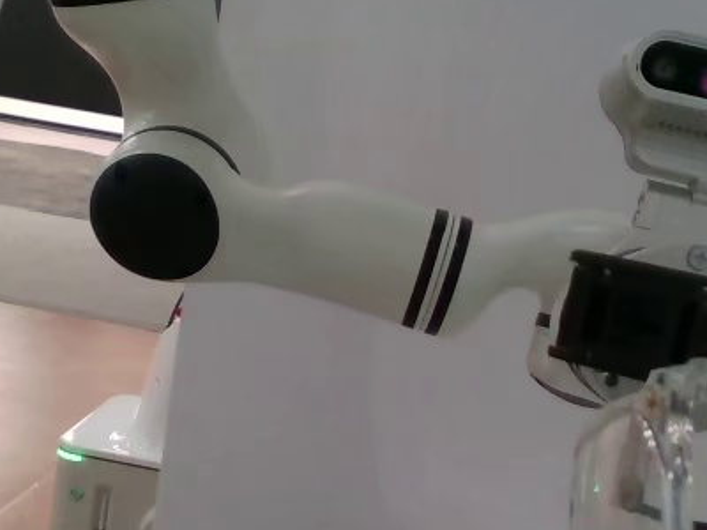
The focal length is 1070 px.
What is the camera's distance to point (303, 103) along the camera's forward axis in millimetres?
864

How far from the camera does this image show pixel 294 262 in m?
0.494

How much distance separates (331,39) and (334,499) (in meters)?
0.382

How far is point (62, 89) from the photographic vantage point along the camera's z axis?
215.58 inches

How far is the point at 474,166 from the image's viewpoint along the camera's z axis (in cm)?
84.4

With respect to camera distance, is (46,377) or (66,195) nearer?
(46,377)

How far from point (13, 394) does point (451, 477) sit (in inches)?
100.02

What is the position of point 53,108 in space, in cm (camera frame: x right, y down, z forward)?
(-155.7, -81.6, 561.3)

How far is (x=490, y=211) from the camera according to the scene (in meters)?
0.846

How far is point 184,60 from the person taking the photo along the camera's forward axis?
0.486 meters

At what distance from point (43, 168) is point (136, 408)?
354.6 cm

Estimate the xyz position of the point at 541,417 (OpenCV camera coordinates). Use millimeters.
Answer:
(151, 123, 861)

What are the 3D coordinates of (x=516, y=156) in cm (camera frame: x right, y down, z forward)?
(12.9, -8.6, 83.7)

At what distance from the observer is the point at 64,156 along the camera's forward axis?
19.298 feet

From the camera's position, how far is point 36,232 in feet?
15.918

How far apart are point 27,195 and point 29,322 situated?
156.9 centimetres

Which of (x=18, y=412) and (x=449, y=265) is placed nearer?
(x=449, y=265)

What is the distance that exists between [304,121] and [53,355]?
9.357ft

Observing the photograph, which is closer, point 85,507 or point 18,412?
point 85,507

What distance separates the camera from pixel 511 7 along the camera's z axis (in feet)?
2.697

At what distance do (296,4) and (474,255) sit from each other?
1.388 ft

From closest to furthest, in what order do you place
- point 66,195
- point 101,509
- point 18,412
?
point 101,509 < point 18,412 < point 66,195

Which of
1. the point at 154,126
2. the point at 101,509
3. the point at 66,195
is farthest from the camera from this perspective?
the point at 66,195
